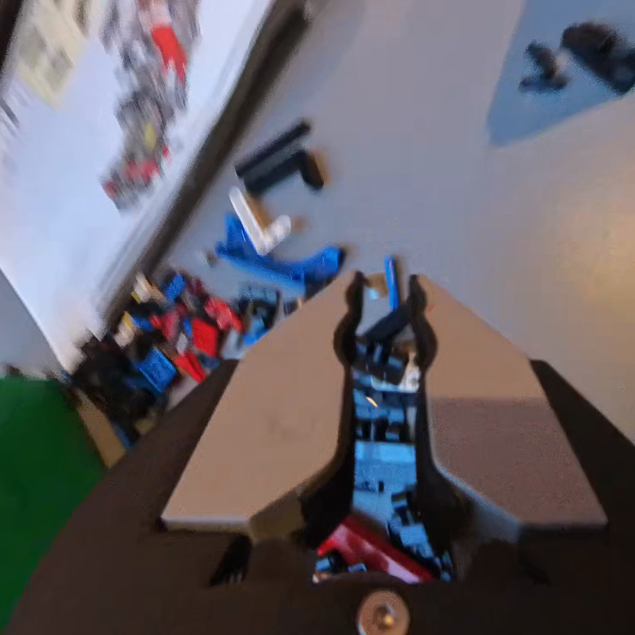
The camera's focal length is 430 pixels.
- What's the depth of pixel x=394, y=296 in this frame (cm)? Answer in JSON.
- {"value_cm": 19}
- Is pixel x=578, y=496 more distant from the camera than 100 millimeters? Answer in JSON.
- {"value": false}
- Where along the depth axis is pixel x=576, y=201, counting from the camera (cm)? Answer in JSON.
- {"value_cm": 16}
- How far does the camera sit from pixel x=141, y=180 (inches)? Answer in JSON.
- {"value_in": 10}
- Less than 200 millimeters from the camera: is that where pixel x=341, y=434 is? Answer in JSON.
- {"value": true}
